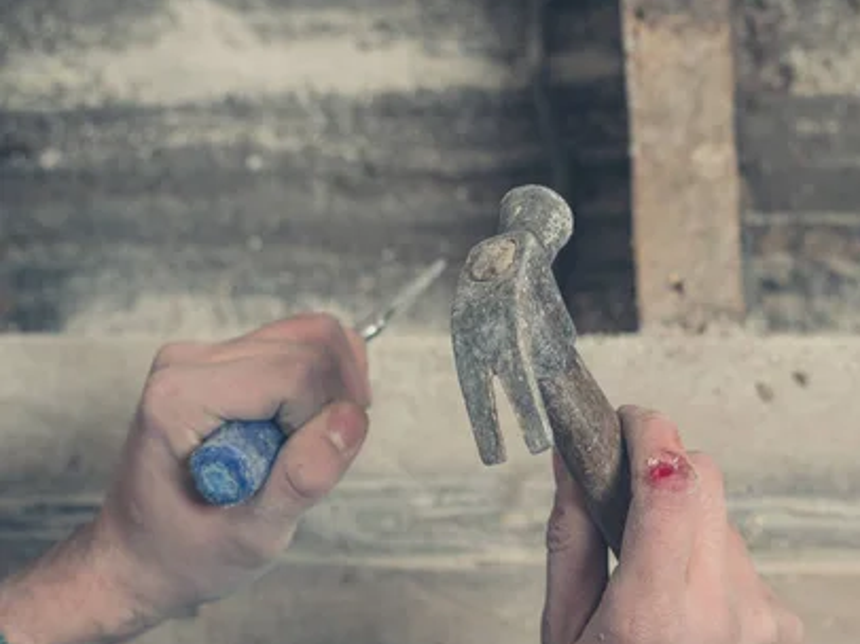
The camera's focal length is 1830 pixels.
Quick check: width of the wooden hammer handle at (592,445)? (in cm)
2.5 centimetres.

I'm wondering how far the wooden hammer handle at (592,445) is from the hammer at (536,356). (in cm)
5.0 centimetres.

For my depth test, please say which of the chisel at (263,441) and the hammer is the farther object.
The chisel.

